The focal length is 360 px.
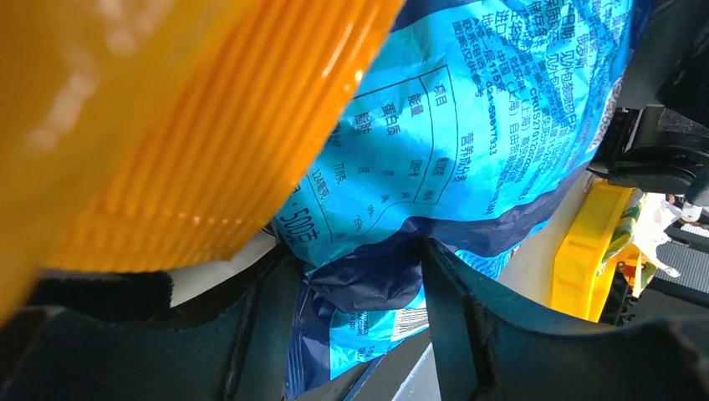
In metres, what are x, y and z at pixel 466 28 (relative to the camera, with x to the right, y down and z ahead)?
(0.027, -0.043, 0.090)

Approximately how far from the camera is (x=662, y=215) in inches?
27.69

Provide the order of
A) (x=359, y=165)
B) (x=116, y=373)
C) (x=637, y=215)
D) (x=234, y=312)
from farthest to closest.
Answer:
(x=637, y=215)
(x=359, y=165)
(x=234, y=312)
(x=116, y=373)

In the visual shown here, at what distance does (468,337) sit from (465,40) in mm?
73

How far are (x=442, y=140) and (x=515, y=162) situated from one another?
2.9 centimetres

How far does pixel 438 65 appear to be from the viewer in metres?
0.09

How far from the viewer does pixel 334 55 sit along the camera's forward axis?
6.8cm

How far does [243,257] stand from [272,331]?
50mm

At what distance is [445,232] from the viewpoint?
133 mm

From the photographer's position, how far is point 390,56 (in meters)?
0.09

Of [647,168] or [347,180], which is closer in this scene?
[347,180]

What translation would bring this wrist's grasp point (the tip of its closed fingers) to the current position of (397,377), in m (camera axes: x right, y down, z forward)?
(0.028, 0.114, 0.122)

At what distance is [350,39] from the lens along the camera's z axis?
67mm

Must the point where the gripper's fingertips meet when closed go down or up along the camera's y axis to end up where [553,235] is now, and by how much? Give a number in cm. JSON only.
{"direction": "down", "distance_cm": 3.4}

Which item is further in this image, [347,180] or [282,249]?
[282,249]

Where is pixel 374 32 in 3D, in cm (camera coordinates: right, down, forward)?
(0.3, -3.2, 6.9)

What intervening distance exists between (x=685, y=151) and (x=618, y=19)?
8.75 inches

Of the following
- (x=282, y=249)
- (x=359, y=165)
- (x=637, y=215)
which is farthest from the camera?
(x=637, y=215)

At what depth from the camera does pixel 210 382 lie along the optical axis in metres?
0.06

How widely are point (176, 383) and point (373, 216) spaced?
0.07 metres

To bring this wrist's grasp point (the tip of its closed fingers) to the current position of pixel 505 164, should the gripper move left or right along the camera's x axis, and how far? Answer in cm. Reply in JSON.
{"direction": "right", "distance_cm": 4.4}

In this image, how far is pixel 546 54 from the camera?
0.334 ft

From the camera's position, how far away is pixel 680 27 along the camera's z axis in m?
0.16

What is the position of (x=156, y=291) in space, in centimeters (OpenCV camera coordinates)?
(-5.7, 2.5, 10.1)

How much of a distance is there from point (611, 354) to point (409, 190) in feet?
0.23

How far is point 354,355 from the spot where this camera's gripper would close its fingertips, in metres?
0.05
